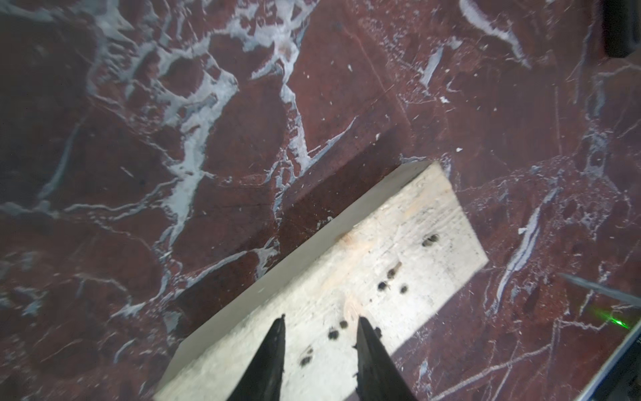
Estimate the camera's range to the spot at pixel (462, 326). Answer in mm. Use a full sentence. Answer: The z-distance from the camera to the spot at pixel (462, 326) is 205 mm.
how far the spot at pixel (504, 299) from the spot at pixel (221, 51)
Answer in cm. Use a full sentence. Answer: A straight line from the spot at pixel (504, 299) to the spot at pixel (221, 51) would be 30.7 cm long.
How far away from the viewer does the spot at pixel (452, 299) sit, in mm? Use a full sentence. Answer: The camera is separated from the spot at pixel (452, 299) by 200 mm.
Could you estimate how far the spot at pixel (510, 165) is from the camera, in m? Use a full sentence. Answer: The spot at pixel (510, 165) appears at a camera distance of 0.204 m.
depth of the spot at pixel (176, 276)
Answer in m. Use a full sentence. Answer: The spot at pixel (176, 276) appears at a camera distance of 0.150 m.
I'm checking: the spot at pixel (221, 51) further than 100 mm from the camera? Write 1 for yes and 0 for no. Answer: 1
